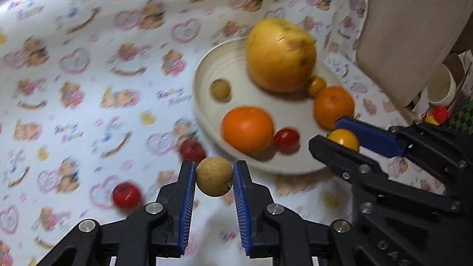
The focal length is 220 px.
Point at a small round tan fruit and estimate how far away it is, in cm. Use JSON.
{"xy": [213, 176], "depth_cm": 12.1}
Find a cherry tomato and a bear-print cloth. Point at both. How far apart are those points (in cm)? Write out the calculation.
Cherry tomato: pixel (286, 139), depth ≈ 20.4 cm
Bear-print cloth: pixel (68, 70), depth ≈ 20.7 cm
Difference in the image plane ≈ 24.1 cm
Depth difference = 20.7 − 20.4 = 0.3 cm
Distance = √(difference in the image plane² + depth difference²) = √(24.1² + 0.3²) = 24.1 cm
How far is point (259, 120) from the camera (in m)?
0.188
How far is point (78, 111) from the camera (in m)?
0.226
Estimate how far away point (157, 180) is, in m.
0.192
